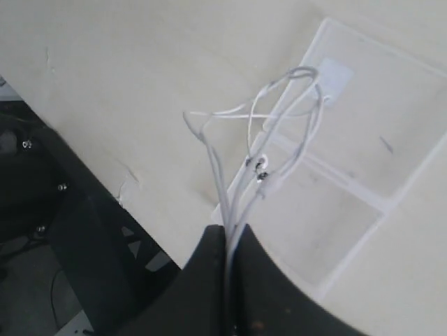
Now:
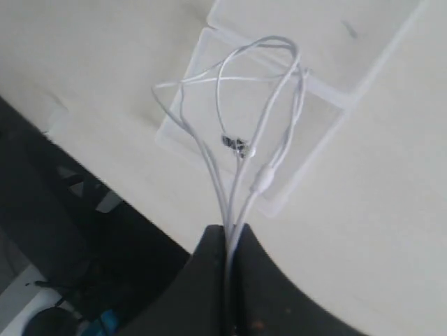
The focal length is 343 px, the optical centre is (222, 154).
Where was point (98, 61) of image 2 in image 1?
[170, 146]
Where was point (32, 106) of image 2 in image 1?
[110, 175]
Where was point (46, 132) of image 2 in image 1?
[117, 198]
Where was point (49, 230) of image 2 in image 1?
[105, 284]
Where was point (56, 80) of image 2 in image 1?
[134, 157]
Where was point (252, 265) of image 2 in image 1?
on the gripper
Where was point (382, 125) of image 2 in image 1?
[418, 231]
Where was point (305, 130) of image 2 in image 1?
[345, 226]
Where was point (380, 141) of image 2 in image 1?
[417, 246]
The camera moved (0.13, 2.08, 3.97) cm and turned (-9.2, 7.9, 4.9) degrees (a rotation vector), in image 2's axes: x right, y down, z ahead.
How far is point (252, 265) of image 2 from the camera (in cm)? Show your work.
Same point in image 1: it moves with the camera, so can't triangulate
Estimated depth ≈ 8.8 cm
